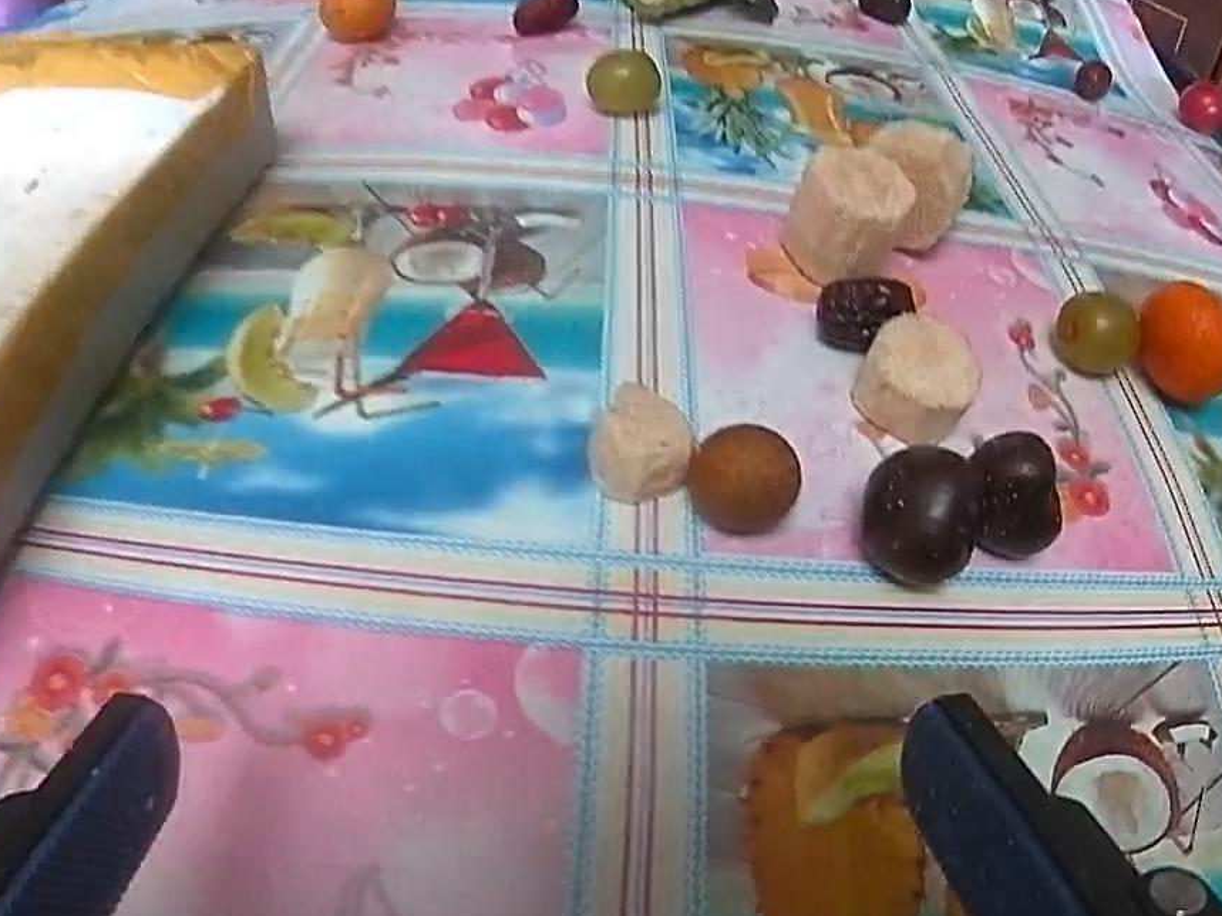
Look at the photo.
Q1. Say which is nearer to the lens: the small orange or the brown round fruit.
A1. brown round fruit

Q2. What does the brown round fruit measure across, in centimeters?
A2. 2.3

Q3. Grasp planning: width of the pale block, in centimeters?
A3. 2.1

